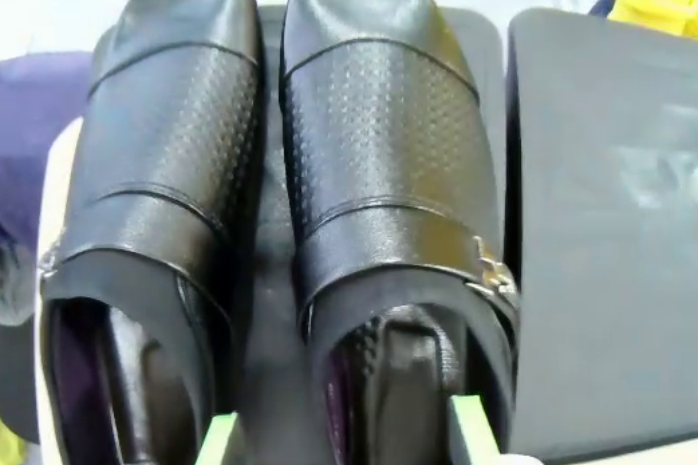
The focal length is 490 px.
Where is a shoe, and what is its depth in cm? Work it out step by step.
Position in the image: (390, 166)
Edge pixels: (296, 273), (494, 254)
Apparent span = √((494 − 296)² + (273 − 254)²) = 199 px
True span ≈ 6.4 cm
Distance from the camera = focal length × true span / apparent span = 490 × 6.4 / 199 = 15.8 cm
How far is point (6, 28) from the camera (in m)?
1.344
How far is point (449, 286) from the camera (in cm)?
13.7
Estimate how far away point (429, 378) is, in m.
0.153
